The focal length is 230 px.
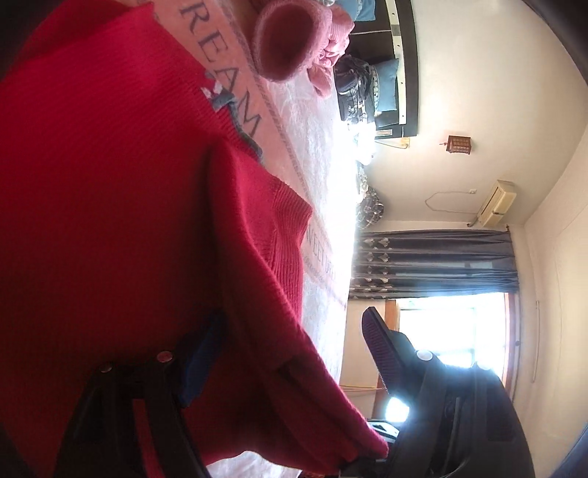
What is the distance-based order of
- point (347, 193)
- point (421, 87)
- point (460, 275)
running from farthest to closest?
point (460, 275) → point (421, 87) → point (347, 193)

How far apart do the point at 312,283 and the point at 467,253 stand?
291.8cm

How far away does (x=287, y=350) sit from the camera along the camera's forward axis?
0.315ft

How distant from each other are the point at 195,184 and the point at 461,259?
3121mm

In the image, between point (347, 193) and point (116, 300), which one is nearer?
point (116, 300)

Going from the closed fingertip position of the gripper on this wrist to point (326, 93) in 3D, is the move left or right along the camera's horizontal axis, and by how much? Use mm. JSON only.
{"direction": "right", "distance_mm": 84}

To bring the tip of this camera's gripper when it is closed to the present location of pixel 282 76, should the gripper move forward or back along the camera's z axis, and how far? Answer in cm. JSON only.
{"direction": "forward", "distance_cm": 7.6}

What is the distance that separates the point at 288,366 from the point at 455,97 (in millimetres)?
2078

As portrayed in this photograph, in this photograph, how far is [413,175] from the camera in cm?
207.7

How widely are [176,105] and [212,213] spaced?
0.077m

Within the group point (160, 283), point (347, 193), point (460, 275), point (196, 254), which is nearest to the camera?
point (160, 283)

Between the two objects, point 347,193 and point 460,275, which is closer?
point 347,193

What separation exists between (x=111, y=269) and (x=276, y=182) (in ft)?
0.546

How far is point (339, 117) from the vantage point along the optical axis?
897mm

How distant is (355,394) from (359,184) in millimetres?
2308

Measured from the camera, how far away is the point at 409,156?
1857 mm

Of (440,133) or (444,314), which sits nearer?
(440,133)

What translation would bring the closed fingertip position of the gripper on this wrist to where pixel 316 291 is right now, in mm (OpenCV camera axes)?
(46, 51, 324)

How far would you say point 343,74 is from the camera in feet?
2.811

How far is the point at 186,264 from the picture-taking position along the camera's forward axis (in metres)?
0.129

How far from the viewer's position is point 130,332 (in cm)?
8.6

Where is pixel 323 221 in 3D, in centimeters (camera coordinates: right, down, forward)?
(7.1, -6.7, 53.0)

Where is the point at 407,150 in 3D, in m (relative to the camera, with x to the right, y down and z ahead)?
(1.089, -0.941, 1.806)

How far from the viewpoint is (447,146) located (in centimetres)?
157.1

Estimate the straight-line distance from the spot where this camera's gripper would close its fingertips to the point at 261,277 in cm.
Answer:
3.2

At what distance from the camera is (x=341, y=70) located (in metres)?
0.857

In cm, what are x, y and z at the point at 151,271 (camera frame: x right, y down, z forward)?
(-7.6, 1.2, 10.3)
